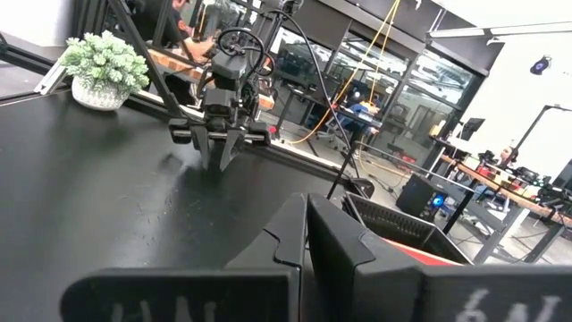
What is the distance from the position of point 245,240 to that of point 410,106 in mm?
4870

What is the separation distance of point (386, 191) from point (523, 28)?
2423 mm

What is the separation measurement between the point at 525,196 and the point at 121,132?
11.653 ft

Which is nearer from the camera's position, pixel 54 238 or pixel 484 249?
pixel 54 238

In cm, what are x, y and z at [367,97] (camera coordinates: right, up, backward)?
(134.0, 101.3, -457.7)

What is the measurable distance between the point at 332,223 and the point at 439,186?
13.392 feet

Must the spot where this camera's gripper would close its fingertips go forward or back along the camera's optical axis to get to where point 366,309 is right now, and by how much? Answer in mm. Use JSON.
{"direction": "back", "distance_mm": 55}

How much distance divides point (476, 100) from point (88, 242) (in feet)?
17.481

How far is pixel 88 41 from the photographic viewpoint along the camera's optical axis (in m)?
0.594

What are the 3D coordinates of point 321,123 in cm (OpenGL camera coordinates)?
(62.7, 62.4, -474.3)

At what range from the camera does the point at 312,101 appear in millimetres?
4604

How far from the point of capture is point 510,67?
405.0 cm

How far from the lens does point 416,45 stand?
4336 millimetres

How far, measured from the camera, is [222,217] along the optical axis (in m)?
0.444

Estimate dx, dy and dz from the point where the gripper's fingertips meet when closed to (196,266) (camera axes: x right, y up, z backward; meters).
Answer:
(-0.109, -0.101, -0.222)

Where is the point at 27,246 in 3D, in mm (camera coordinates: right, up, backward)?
(-239, -79, -269)

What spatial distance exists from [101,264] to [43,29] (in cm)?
332.4

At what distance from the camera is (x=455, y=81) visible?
460.3 centimetres

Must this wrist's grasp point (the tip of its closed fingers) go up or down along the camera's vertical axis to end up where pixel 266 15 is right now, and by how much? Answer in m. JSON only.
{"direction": "up", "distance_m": 0.329}

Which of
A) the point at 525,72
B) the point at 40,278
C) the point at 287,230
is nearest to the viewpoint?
the point at 287,230

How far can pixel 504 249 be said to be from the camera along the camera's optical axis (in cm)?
309.9

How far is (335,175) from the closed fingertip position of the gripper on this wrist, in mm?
781

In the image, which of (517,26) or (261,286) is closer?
(261,286)

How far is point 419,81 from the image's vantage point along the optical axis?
15.085 feet

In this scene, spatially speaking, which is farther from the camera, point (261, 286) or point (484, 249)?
point (484, 249)

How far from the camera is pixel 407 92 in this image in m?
4.630

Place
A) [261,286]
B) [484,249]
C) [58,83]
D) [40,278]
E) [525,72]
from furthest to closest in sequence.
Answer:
[525,72]
[484,249]
[58,83]
[40,278]
[261,286]
